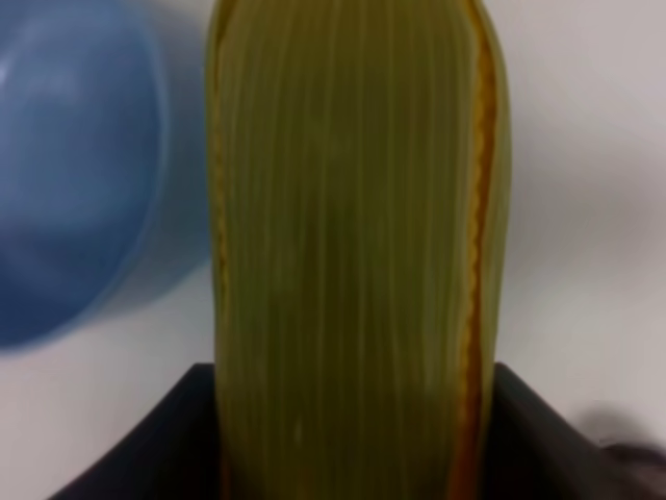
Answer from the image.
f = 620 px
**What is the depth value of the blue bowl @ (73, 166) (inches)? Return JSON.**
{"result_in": 9.3}

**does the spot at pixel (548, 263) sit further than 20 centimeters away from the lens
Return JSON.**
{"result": false}

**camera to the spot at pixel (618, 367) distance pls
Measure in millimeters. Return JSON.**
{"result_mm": 165}

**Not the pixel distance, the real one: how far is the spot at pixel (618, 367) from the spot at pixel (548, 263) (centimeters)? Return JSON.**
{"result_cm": 3.2}

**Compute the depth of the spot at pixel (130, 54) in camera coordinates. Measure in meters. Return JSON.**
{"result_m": 0.229}

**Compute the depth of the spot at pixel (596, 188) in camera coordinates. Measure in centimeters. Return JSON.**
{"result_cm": 16.6}

